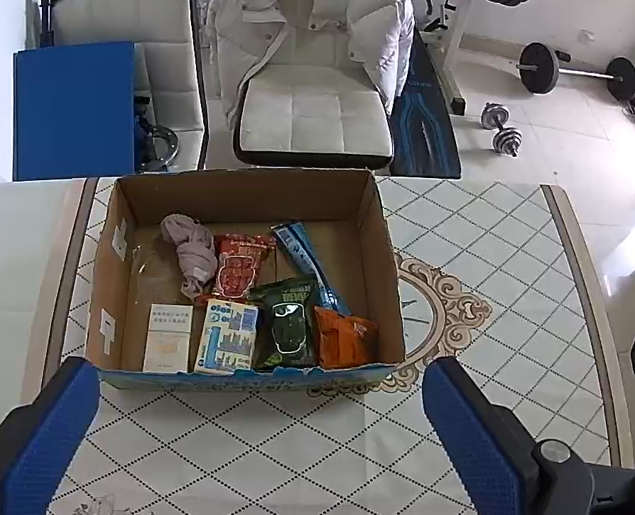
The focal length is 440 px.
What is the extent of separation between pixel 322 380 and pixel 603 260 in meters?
1.684

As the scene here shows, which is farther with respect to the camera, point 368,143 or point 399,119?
point 399,119

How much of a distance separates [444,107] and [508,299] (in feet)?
4.230

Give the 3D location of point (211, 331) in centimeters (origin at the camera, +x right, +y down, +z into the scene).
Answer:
(-12.3, 8.8, 48.6)

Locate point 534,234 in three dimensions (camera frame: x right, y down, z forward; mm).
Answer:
(378, -35, 678)

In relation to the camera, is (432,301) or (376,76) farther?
(376,76)

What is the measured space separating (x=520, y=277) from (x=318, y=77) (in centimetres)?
93.0

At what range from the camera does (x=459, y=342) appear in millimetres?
569

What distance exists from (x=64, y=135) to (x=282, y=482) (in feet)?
2.891

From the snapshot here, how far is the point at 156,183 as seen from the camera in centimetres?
52.4

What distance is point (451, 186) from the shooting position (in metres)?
0.706

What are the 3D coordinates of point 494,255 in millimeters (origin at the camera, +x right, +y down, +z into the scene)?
(284, -1, 647)

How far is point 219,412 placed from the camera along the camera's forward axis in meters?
0.489

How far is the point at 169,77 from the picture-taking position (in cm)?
98.3

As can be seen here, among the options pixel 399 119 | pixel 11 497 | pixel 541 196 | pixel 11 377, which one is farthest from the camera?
pixel 399 119

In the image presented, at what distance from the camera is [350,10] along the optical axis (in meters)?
1.120

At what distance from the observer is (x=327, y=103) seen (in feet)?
3.991

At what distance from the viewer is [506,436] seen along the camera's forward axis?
0.270 feet

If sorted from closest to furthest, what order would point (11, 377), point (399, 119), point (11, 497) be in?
1. point (11, 497)
2. point (11, 377)
3. point (399, 119)

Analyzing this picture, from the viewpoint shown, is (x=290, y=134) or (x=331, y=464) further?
(x=290, y=134)

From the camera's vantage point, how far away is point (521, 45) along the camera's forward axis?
2197 millimetres

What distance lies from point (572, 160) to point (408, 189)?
1680 mm

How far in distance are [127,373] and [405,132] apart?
4.796 ft
